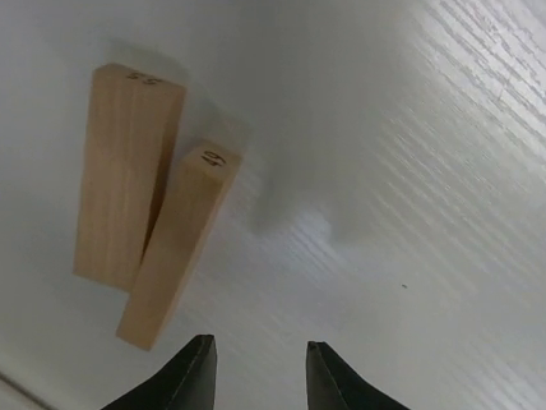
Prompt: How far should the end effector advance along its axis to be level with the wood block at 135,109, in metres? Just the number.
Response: 0.053

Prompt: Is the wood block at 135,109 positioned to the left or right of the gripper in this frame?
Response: left

